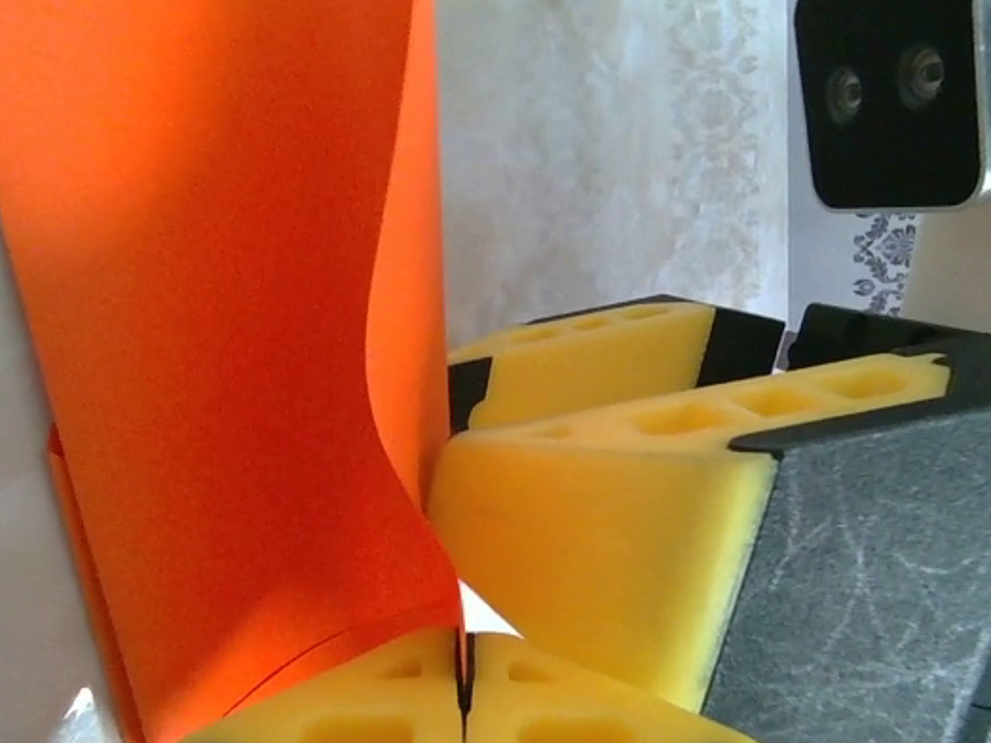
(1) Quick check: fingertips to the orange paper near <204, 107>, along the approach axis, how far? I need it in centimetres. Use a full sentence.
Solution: Counting only the direction the gripper points, the orange paper near <204, 107> is ahead of the jaw tips by 3.4cm.
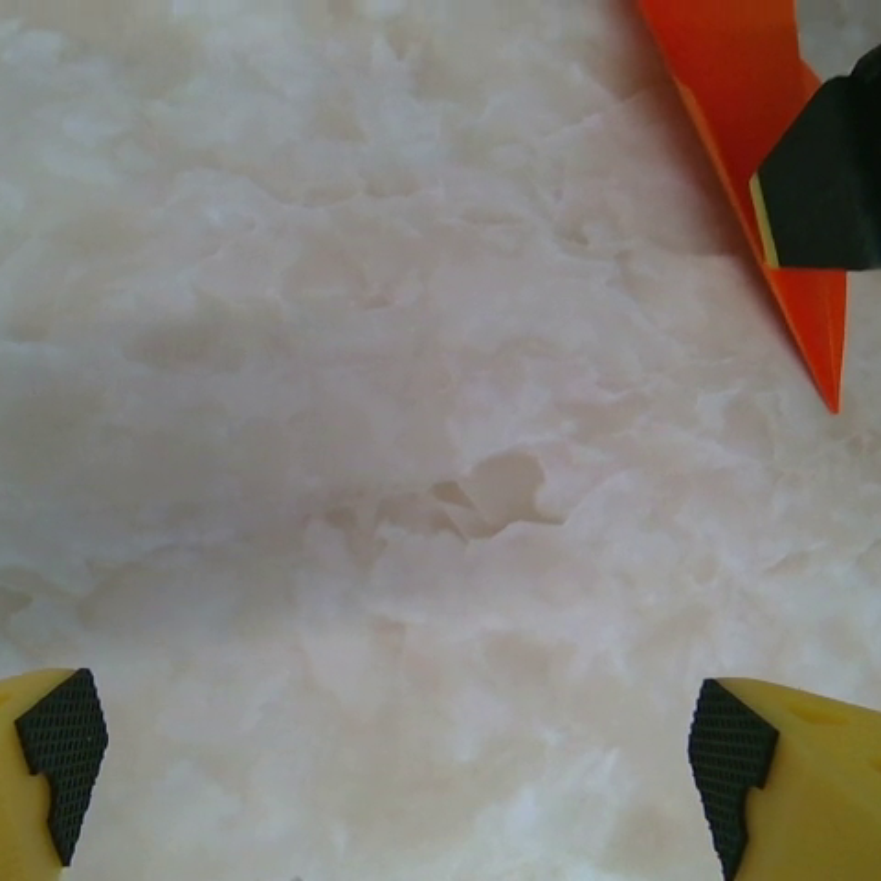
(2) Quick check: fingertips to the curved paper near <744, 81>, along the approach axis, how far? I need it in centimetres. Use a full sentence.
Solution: Counting only the direction the gripper points, the curved paper near <744, 81> is ahead of the jaw tips by 25.0cm.
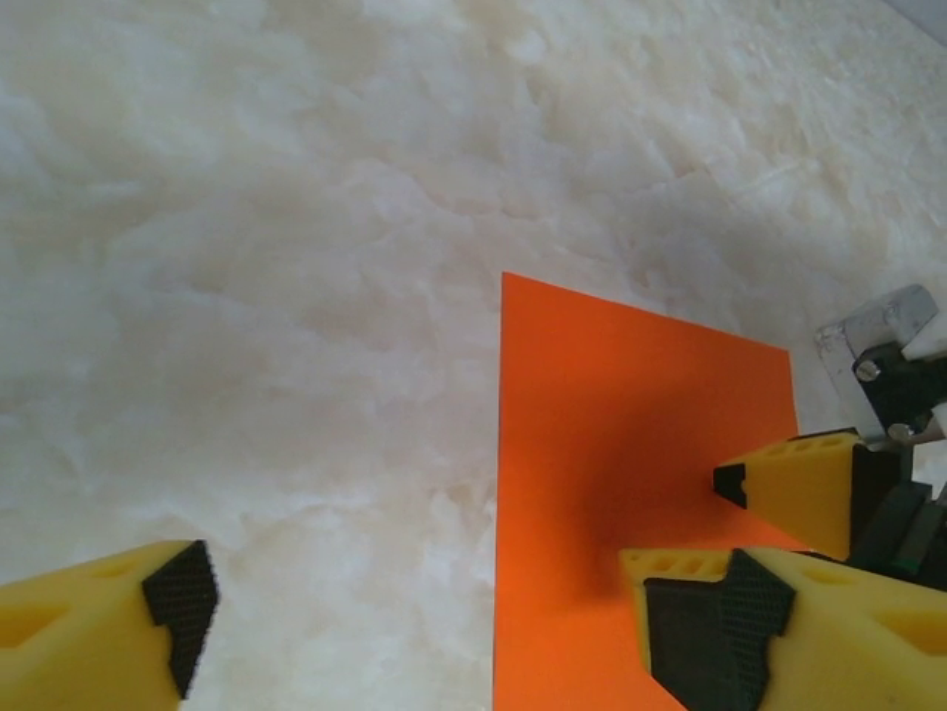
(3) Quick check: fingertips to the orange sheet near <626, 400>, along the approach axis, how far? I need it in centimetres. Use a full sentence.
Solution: Counting only the direction the gripper points, the orange sheet near <626, 400> is ahead of the jaw tips by 15.8cm.
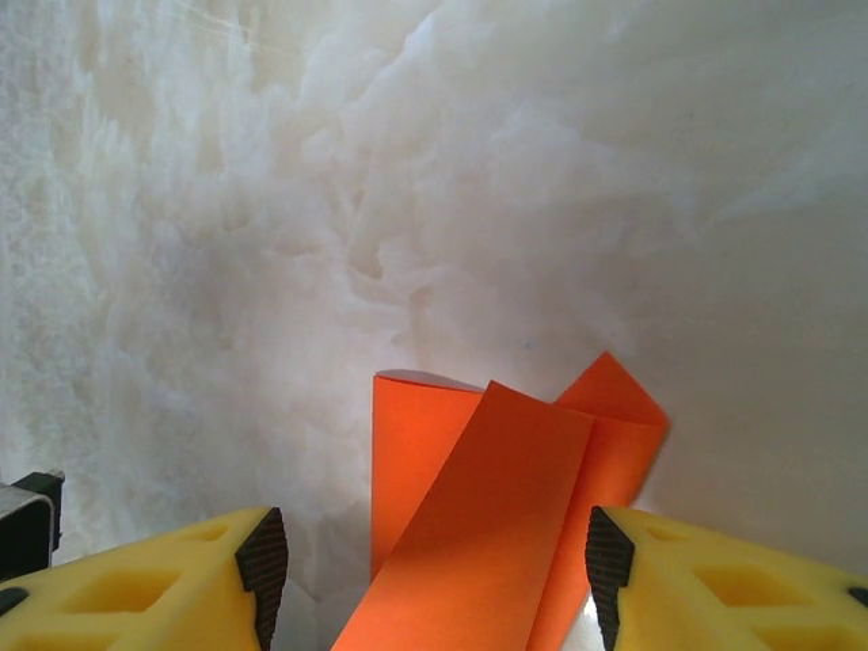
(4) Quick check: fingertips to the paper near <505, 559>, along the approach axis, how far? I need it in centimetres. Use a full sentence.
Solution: Counting only the direction the gripper points, the paper near <505, 559> is ahead of the jaw tips by 0.7cm.
